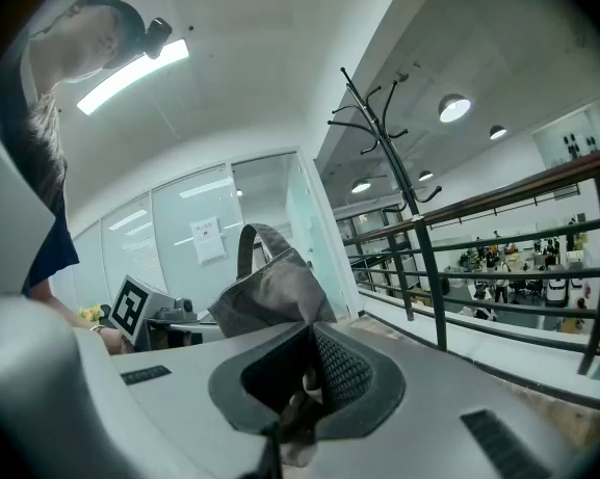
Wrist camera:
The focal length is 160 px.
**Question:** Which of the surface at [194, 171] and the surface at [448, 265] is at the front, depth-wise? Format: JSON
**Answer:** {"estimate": "surface at [194, 171]"}

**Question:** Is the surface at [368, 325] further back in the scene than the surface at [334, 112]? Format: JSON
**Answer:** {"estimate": true}

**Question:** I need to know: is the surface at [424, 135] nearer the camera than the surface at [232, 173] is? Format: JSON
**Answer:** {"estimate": false}

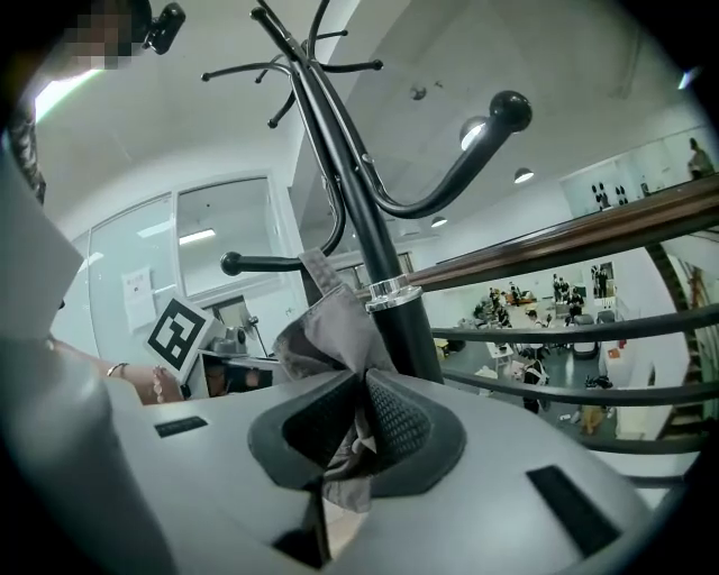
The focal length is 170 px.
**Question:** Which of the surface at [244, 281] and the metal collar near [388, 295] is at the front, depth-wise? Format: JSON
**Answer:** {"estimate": "metal collar near [388, 295]"}

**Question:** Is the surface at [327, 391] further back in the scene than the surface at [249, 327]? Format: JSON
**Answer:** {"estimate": false}

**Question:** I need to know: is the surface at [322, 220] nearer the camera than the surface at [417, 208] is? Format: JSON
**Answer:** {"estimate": false}

